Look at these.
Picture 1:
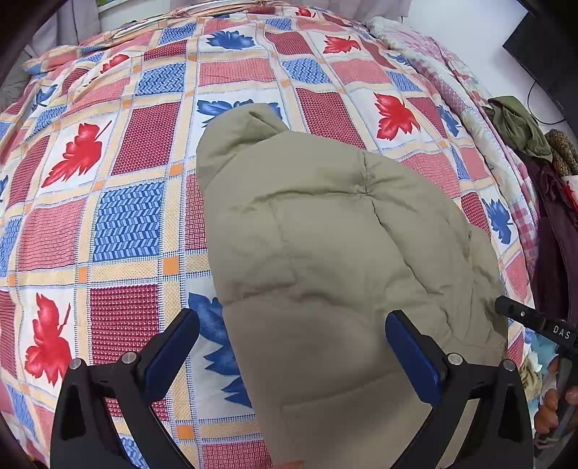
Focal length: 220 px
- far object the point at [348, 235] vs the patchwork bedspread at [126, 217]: The patchwork bedspread at [126, 217].
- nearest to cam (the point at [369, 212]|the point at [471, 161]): The point at [369, 212].
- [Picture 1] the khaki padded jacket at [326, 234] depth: 0.132 meters.
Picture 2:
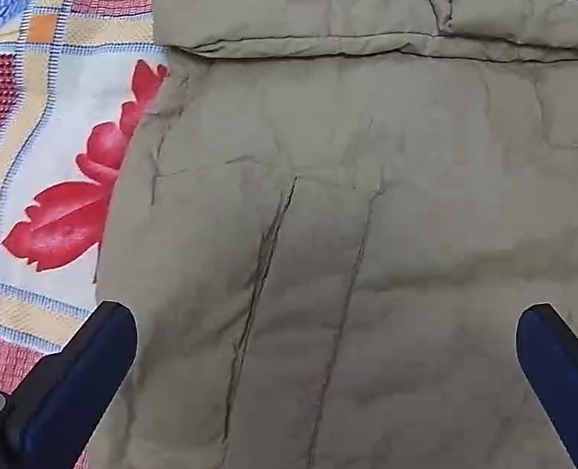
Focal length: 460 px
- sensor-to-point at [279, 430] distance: 0.179 meters.
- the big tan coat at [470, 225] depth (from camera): 0.185 meters.
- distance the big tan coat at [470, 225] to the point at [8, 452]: 0.180 meters.
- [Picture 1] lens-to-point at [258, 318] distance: 0.129 meters.
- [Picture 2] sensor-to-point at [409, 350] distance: 0.178 meters.
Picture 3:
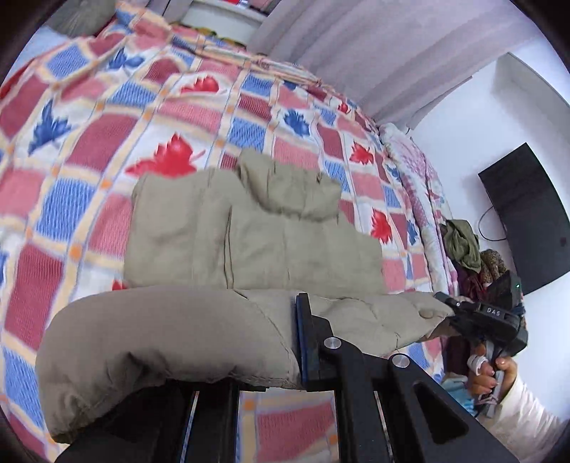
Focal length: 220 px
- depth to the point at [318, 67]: 0.759 meters.
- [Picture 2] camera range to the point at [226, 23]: 0.205 meters.
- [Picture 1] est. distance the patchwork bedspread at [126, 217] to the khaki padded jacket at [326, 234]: 0.228 meters.
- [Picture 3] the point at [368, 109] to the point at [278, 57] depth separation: 0.331 meters.
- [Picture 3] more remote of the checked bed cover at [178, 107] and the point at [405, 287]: The point at [405, 287].
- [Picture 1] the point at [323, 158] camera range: 0.148 meters.
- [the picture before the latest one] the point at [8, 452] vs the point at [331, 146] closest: The point at [8, 452].
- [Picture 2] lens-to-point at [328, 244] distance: 0.192 meters.
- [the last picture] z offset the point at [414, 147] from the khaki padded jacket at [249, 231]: 0.695 meters.
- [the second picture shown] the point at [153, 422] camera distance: 0.191 meters.
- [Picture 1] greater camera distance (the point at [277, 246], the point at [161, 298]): The point at [161, 298].
